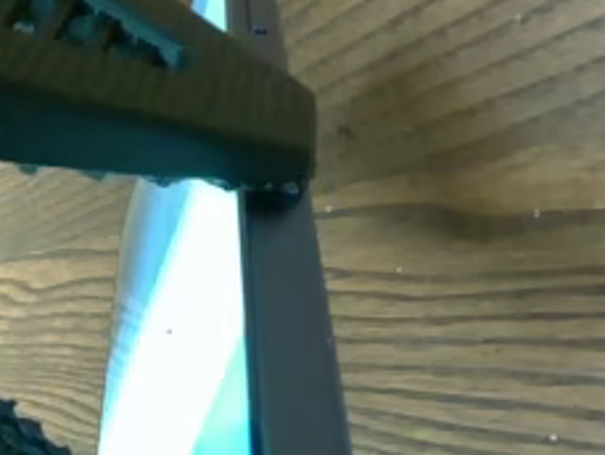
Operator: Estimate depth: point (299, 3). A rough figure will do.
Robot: ~227 millimeters
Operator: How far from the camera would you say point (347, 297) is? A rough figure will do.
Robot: ~208 millimeters
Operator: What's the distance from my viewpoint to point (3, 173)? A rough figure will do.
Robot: ~352 millimeters
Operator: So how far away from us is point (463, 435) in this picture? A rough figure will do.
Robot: ~182 millimeters
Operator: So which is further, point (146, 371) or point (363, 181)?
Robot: point (363, 181)
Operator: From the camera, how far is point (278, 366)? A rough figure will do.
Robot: ~73 millimeters
